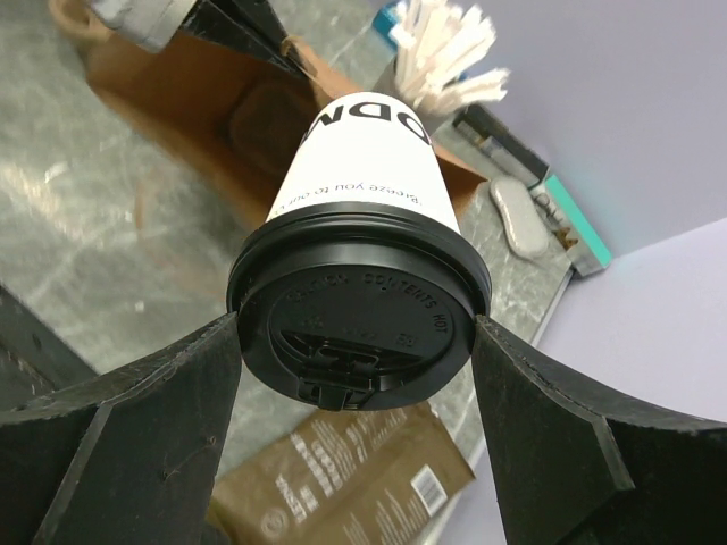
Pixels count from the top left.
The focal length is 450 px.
[request] Say whether point [610, 268] sits closer to the lens than point [126, 271] does.
[reply] No
[request] Say whether point [584, 76] sits closer to the lens than point [475, 504] does.
[reply] No
[request] Say whether point [439, 48] sits closer to the lens than point [708, 229] does.
[reply] Yes
[request] Range to point [457, 437]?
[reply] 60.2 cm
[request] Estimate the true distance between point [708, 229] and point [457, 437].
[reply] 49.4 cm
